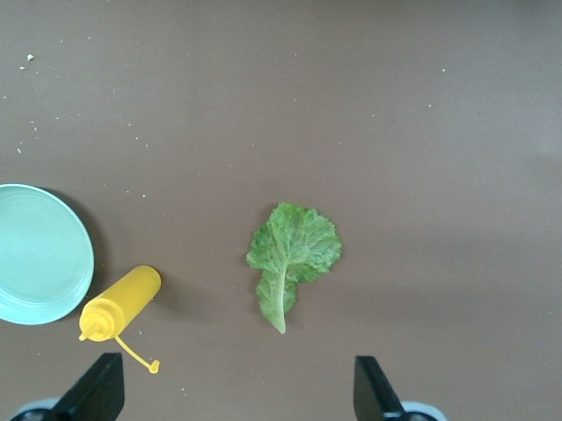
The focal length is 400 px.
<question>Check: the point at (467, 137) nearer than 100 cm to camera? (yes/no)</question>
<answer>Yes</answer>
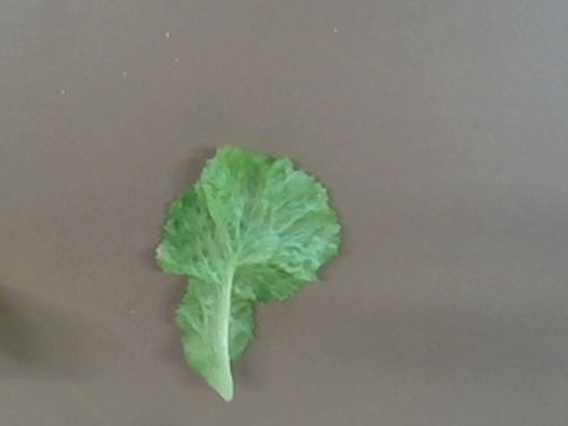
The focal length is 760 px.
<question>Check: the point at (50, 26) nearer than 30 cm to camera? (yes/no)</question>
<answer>No</answer>
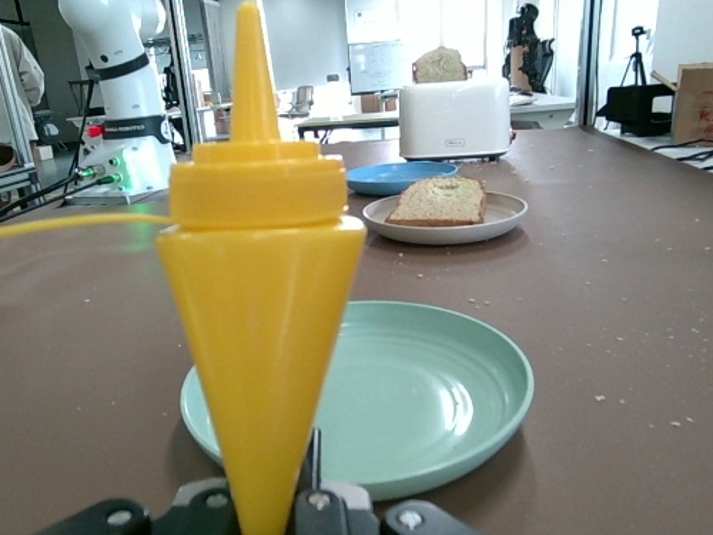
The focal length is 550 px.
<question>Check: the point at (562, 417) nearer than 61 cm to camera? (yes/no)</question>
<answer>Yes</answer>
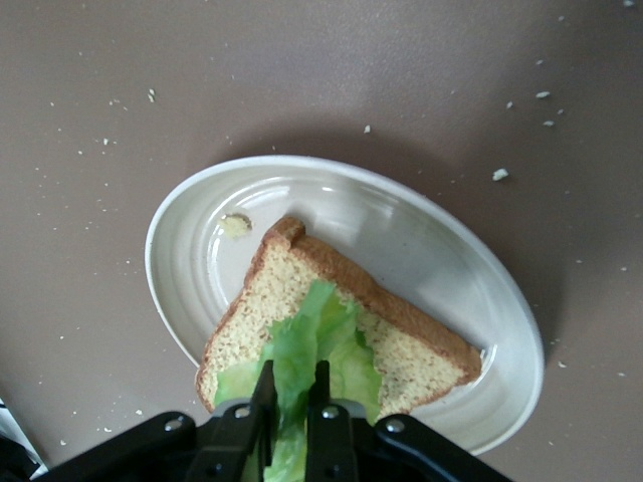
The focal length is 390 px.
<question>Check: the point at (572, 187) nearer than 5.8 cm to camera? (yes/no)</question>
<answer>No</answer>
